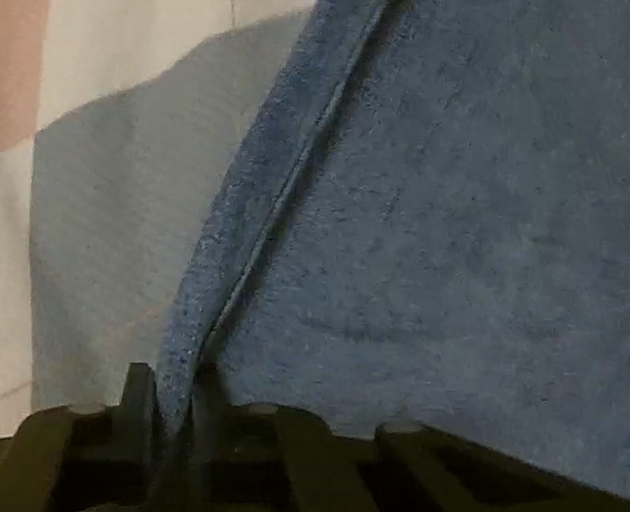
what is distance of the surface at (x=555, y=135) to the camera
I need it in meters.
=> About 0.181 m
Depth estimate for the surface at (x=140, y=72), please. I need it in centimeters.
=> About 18.2 cm
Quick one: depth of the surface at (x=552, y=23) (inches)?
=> About 7.7 in
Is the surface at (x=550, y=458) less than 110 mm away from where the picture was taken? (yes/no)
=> No
